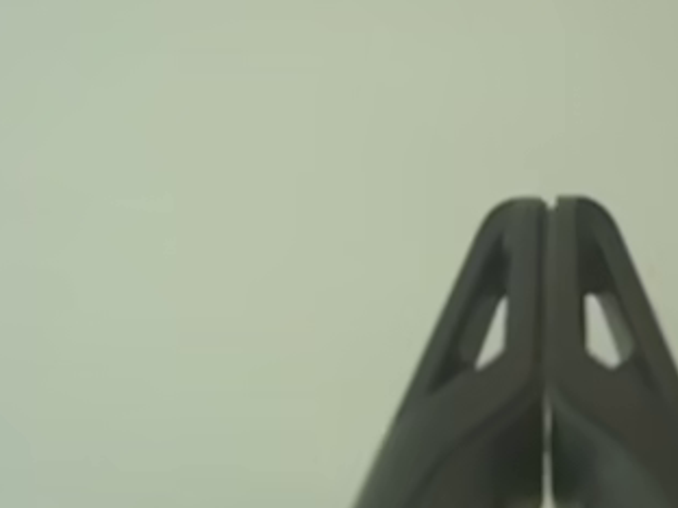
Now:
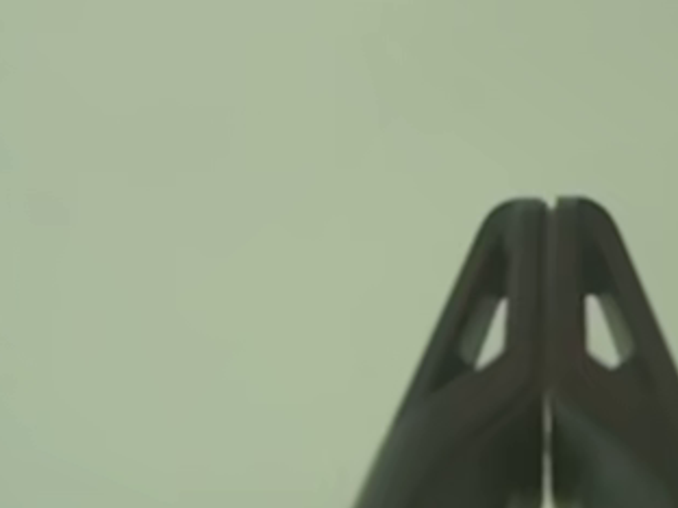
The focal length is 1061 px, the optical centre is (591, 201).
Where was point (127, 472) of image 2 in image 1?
out of view
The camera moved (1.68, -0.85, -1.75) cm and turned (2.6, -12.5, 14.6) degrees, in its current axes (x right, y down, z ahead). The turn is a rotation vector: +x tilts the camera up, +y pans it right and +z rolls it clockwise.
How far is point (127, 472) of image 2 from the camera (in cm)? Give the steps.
In image 1: out of view, so can't triangulate
Estimated depth ≈ 64.1 cm
